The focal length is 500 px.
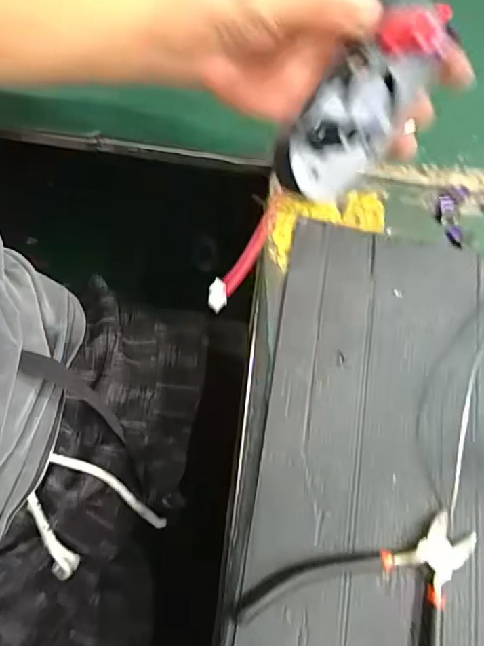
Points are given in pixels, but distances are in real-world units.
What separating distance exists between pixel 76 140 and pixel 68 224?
40.7 centimetres

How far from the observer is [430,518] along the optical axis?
351 millimetres

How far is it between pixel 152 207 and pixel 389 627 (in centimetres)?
65.2

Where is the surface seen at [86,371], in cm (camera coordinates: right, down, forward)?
(-14.8, 4.3, 44.8)

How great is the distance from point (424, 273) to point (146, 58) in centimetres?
26.3

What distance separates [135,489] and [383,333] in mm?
254

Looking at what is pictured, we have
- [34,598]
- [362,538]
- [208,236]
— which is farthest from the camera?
[208,236]

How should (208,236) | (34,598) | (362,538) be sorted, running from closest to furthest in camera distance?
(362,538) < (34,598) < (208,236)

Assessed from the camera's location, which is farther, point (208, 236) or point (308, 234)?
point (208, 236)

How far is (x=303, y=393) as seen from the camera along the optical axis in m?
0.374

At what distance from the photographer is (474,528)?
0.355 m

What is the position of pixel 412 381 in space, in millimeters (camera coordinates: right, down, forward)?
(120, 41, 387)

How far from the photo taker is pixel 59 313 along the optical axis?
0.450 m

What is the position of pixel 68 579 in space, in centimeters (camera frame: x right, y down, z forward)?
(-15.3, 21.9, 41.6)

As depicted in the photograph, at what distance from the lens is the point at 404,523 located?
348 mm

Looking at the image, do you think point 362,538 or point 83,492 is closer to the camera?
point 362,538

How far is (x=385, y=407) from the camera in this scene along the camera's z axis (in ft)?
1.241

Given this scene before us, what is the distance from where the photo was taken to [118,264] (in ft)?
2.772

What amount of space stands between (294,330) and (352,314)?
46 mm

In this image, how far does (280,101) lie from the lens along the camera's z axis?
1.095 ft

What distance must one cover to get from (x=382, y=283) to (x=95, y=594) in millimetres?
358

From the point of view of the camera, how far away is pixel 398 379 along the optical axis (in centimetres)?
38.6
